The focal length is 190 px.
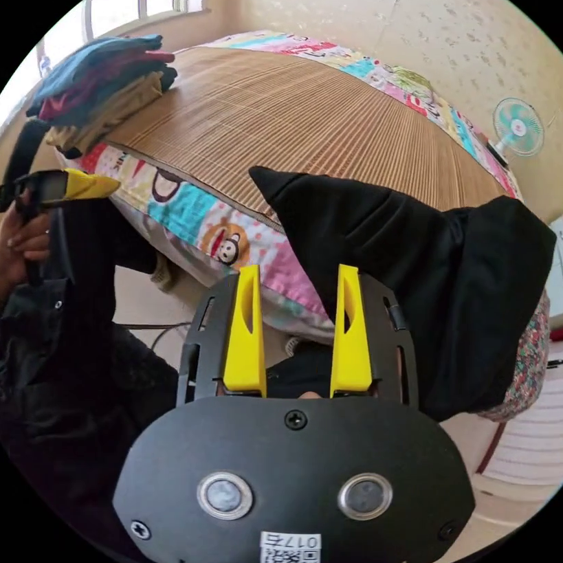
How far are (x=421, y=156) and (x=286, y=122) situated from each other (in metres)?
0.337

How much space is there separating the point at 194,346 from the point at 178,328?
816 mm

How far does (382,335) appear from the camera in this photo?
0.233 ft

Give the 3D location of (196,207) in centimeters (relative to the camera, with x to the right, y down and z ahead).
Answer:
(-11.4, -9.6, 23.3)

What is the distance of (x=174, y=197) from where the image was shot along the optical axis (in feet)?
0.766

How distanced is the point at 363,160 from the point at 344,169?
59 millimetres

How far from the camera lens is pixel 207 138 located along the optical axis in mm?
260

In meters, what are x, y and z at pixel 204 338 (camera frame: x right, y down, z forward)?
(-0.033, 0.024, 0.076)

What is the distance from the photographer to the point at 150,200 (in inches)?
9.25

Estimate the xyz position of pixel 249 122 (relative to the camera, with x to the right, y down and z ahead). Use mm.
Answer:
(-66, -291, 281)

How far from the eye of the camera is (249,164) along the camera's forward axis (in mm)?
253

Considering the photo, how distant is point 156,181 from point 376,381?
0.340m

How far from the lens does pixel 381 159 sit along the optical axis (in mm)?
296

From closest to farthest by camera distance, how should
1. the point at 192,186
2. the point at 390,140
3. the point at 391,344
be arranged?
the point at 391,344 < the point at 192,186 < the point at 390,140

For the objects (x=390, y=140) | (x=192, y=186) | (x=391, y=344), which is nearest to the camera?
(x=391, y=344)

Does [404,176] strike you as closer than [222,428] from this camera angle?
No

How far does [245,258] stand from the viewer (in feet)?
0.774

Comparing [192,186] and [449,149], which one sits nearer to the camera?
[192,186]

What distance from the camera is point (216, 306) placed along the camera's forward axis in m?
0.089

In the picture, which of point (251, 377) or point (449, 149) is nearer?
point (251, 377)

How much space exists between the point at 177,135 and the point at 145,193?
0.421ft

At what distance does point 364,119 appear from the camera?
0.334 m

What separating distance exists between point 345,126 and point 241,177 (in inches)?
10.74
